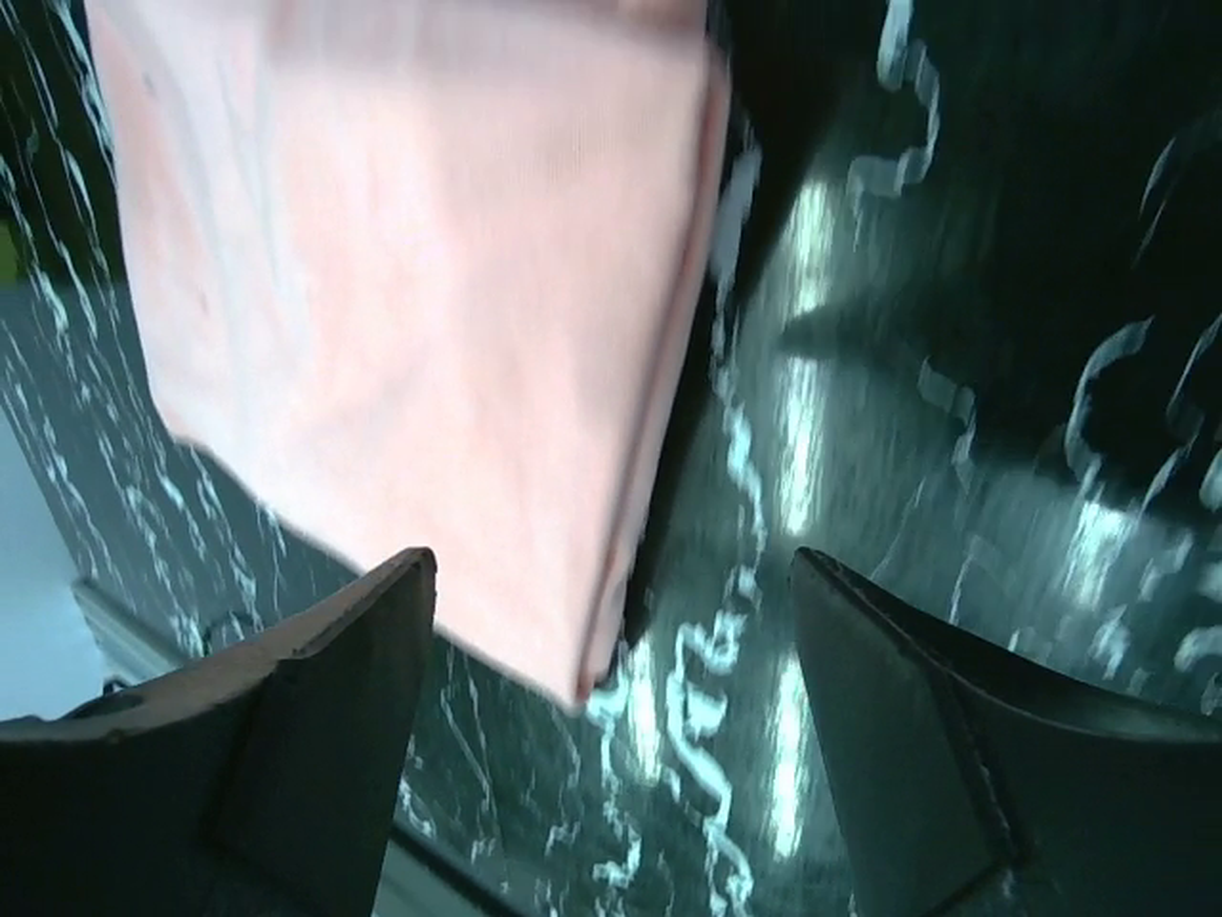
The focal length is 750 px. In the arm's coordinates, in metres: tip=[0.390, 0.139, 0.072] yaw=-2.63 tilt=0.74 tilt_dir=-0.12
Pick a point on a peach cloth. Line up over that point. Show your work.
Peach cloth: at (417, 220)
Where the gripper would land: (757, 453)
Error right in the picture ~ -0.081 m
Error up in the picture ~ 0.057 m
Picture right, in the arm's axes = (cos(yaw), sin(yaw)) = (cos(-2.63), sin(-2.63)) = (-0.872, -0.490)
Picture up, in the arm's axes = (-sin(yaw), cos(yaw)) = (0.490, -0.872)
Move = error right * picture right + error up * picture up = -0.081 * (-0.872, -0.490) + 0.057 * (0.490, -0.872) = (0.099, -0.010) m
New position = tip + move = (0.390, 0.139) + (0.099, -0.010) = (0.489, 0.129) m
Distance to move = sqrt(0.099**2 + (-0.010)**2) = 0.100 m
Already lined up (within 0.02 m)? 0.100 >= 0.02, so no
